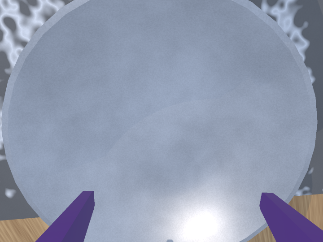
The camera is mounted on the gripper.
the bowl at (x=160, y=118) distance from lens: 6.1 in.
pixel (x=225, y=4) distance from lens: 4.0 in.
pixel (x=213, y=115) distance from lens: 6.1 in.
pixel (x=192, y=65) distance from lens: 5.6 in.
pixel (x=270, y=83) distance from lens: 5.0 in.
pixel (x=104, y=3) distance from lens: 4.0 in.
